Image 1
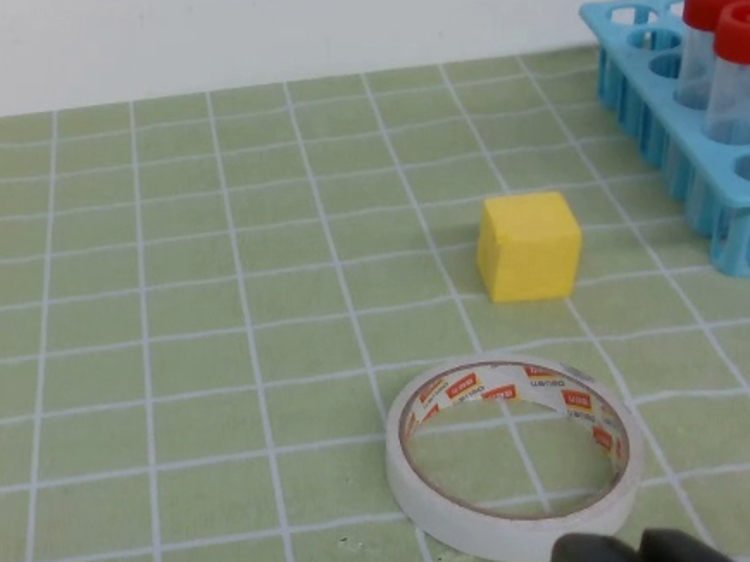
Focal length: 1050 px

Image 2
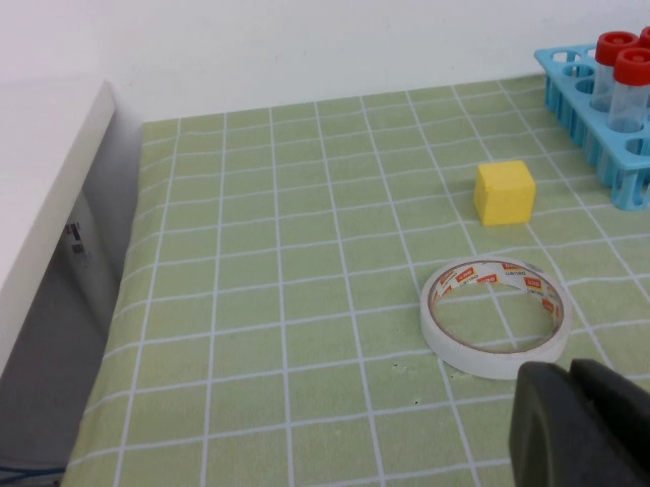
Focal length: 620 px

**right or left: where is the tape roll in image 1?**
right

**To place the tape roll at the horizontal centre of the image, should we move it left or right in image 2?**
left

